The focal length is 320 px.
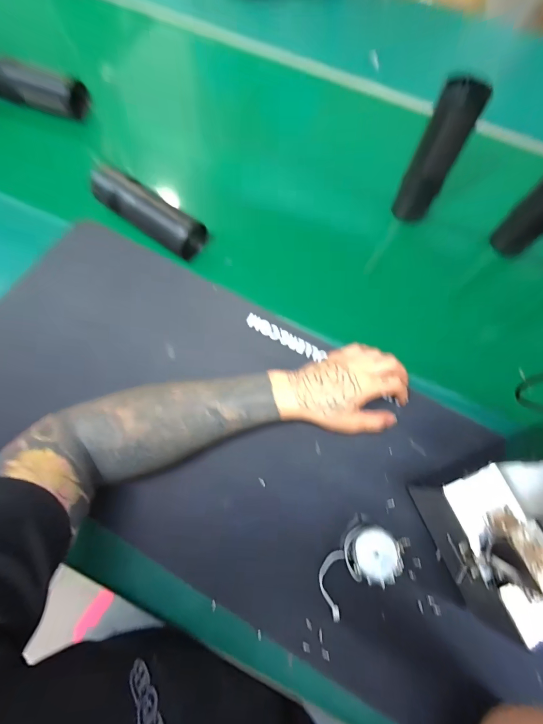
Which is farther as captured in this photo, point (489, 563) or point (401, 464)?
point (401, 464)

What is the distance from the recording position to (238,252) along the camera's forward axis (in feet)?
4.284

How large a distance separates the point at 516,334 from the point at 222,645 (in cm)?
71.6

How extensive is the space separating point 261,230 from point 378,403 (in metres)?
1.025

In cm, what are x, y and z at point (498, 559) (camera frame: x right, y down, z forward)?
(18.7, 16.2, 26.5)

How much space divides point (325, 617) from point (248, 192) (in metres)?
1.209

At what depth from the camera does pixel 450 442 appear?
372 mm

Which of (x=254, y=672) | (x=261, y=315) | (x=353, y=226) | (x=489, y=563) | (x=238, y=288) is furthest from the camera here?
(x=238, y=288)

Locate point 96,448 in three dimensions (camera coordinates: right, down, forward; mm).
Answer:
(-158, 78, 291)

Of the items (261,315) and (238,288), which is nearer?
(261,315)

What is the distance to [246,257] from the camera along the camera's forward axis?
1.303 meters

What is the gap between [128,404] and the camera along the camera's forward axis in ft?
1.007

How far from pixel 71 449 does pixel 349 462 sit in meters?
0.278

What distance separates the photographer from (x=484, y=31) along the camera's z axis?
79.5 centimetres

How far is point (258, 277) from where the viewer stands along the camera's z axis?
1320mm

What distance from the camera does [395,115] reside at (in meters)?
0.880

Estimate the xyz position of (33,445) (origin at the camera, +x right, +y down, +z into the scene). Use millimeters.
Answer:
(-198, 69, 269)

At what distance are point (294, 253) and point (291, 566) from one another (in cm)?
107.7

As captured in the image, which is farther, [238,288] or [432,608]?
[238,288]

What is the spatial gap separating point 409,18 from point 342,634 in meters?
1.244

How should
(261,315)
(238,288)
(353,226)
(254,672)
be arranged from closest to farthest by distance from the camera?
(254,672)
(261,315)
(353,226)
(238,288)

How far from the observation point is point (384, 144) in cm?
93.2

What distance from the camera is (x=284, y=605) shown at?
1.032 feet
